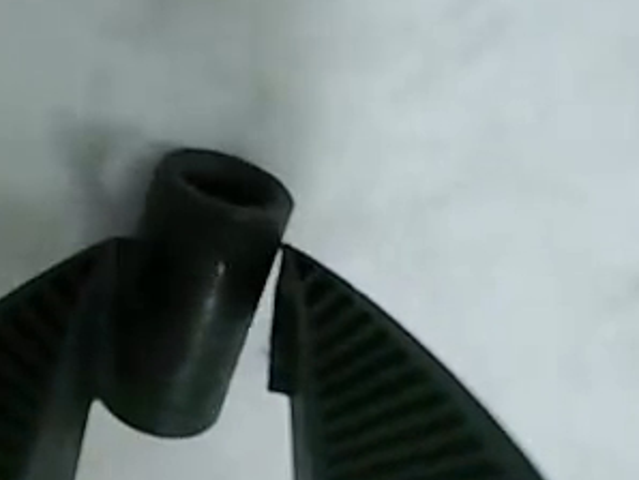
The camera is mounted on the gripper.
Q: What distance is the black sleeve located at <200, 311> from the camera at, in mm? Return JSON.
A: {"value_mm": 118}
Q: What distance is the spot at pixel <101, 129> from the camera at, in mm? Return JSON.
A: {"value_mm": 119}
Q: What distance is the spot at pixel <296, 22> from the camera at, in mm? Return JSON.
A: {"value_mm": 114}
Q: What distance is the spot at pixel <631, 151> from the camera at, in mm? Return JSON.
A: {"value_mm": 125}
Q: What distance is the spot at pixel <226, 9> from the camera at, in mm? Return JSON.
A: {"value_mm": 113}
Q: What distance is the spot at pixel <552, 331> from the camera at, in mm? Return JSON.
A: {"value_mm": 138}
